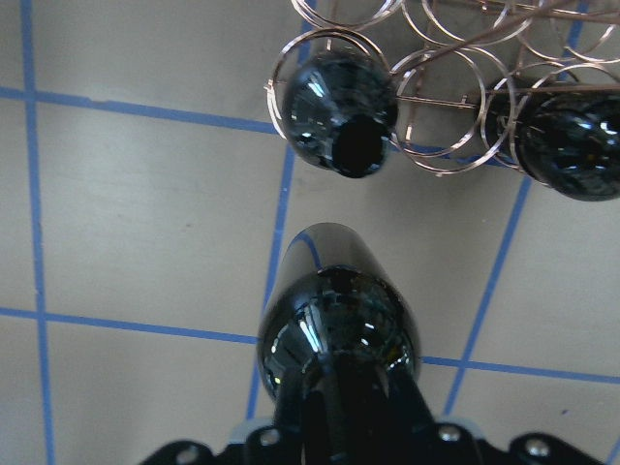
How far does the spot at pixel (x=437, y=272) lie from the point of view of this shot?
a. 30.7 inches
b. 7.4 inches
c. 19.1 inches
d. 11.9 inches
c
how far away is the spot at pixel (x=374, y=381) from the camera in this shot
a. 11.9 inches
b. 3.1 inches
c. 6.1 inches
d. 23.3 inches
c
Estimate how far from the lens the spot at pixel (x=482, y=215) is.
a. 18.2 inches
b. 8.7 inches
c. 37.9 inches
a
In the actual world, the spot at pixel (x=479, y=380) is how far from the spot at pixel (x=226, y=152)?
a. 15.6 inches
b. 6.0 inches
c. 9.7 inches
a
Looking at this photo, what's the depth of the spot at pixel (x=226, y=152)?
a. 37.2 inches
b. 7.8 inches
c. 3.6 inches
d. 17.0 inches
d
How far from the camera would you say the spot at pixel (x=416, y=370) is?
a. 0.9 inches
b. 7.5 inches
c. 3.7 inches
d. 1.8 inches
b
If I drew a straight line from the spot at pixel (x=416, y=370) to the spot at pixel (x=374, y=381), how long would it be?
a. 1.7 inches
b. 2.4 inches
a
